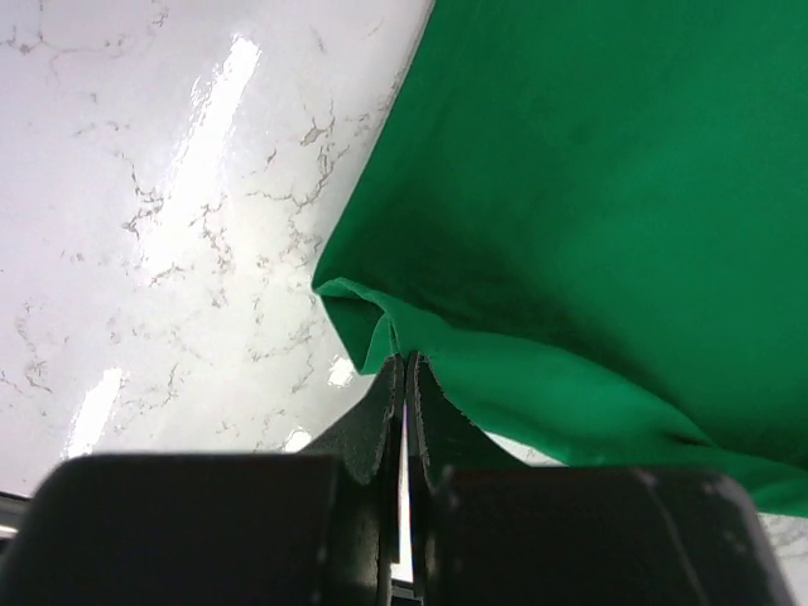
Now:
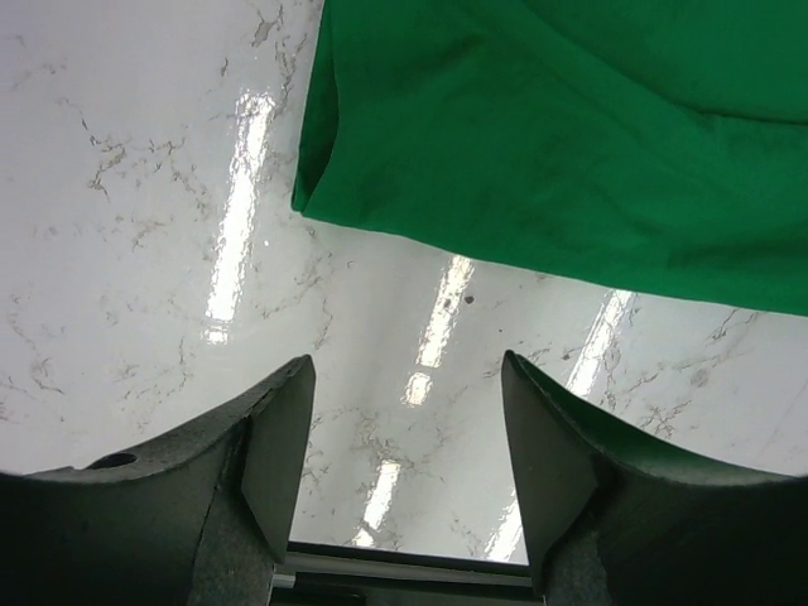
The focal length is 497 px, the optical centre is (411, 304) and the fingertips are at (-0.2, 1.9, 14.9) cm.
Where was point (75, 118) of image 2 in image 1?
[126, 170]
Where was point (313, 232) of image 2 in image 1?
[314, 301]
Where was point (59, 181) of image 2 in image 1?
[97, 217]
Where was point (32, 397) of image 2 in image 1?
[20, 391]
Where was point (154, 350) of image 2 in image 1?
[147, 370]
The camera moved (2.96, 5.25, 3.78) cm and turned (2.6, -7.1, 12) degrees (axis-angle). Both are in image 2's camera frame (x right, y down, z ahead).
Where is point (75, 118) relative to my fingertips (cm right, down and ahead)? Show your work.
Same point in image 1: (126, 170)
Lens distortion: small
With the camera's turn undone = (126, 170) rotated by (-2.6, 7.1, -12) degrees = (187, 253)
Parallax in y = 253 − 118 = 135 px
Pixels from centre = 253 − 304 = -51 px
Depth = (focal length × move down − pixels from centre × move ahead) ÷ parallax = (497 × 5.25 − (-51) × 3.78) ÷ 135 = (2609.25 − (-192.78)) ÷ 135 = 2802.03 ÷ 135 = 20.8 cm
Right of the camera ≈ -14.3 cm
Down from the camera ≈ -7.9 cm
Offset = (right, down, depth) − fingertips = (-14.3, -7.9, 20.8) − (-0.2, 1.9, 14.9) = (-14.1, -9.8, 5.9) cm
Is that point where the fingertips would close? no
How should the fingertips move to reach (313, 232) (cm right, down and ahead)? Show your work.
Same point in image 1: (314, 301)
Lens distortion: small
With the camera's turn undone = (314, 301) rotated by (-2.6, 7.1, -12) degrees = (380, 337)
Parallax in y = 337 − 232 = 105 px
Pixels from centre = 337 − 304 = 33 px
Depth = (focal length × move down − pixels from centre × move ahead) ÷ parallax = (497 × 5.25 − 33 × 3.78) ÷ 105 = (2609.25 − 124.74) ÷ 105 = 2484.51 ÷ 105 = 23.7 cm
Right of the camera = (x − centre x) × depth ÷ focal length = (313 − 411) × 23.7 ÷ 497 = -4.7 cm
Down from the camera = (y − centre y) × depth ÷ focal length = (232 − 304) × 23.7 ÷ 497 = -3.4 cm
Offset = (right, down, depth) − fingertips = (-4.7, -3.4, 23.7) − (-0.2, 1.9, 14.9) = (-4.5, -5.3, 8.8) cm
Is that point where the fingertips would close? no
